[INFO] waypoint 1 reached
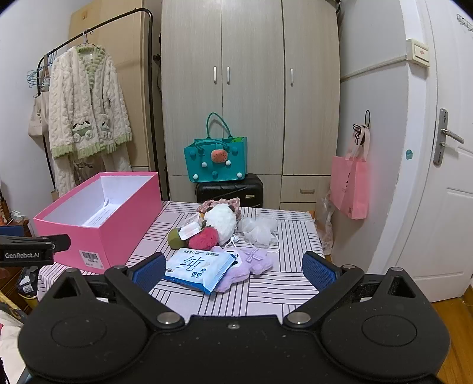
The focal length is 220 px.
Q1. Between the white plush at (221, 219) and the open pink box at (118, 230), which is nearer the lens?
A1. The open pink box sits closer.

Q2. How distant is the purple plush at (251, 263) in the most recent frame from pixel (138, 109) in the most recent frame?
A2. 130.2 cm or so.

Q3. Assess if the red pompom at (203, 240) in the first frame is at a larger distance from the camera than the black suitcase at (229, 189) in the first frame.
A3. no

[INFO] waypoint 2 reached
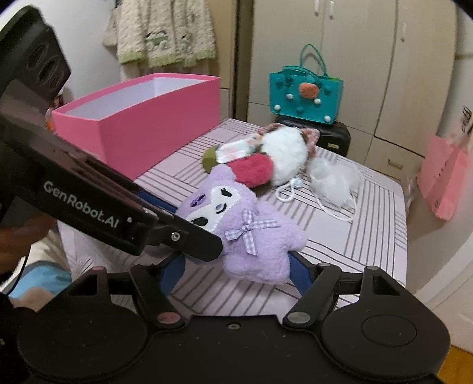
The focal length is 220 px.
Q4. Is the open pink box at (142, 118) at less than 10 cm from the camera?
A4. no

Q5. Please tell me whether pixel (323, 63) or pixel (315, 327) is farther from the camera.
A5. That's pixel (323, 63).

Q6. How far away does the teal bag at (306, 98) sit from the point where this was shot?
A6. It's about 79.6 cm away.

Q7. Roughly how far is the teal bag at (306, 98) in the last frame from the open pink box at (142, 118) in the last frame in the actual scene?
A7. Best guess: 74.9 cm.

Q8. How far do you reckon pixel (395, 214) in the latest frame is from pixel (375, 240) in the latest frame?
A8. They're about 8.7 cm apart.

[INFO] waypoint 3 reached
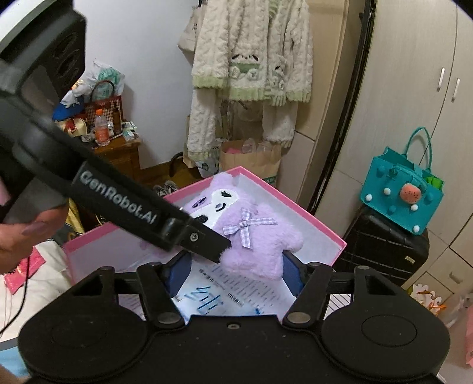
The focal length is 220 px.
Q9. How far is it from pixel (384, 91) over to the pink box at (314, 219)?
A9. Roughly 76.0 cm in a straight line.

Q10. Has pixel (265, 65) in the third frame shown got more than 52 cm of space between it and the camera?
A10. yes

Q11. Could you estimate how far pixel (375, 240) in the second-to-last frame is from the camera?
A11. Looks like 24.0 cm.

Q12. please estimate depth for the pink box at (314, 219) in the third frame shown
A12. About 28.0 cm.

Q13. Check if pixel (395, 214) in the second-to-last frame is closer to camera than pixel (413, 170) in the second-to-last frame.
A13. yes

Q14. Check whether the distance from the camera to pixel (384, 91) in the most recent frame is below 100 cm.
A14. yes

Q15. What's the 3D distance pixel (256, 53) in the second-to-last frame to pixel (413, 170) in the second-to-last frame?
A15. Estimated: 105.5 cm.

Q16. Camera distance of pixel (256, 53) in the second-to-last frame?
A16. The depth is 93.2 cm.

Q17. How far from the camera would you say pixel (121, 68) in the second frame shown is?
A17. Looks like 82.1 cm.

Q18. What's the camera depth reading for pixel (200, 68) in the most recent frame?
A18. About 66.7 cm from the camera.

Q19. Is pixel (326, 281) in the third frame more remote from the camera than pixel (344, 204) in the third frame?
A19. no

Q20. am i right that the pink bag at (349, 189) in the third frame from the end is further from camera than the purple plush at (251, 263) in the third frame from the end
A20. yes

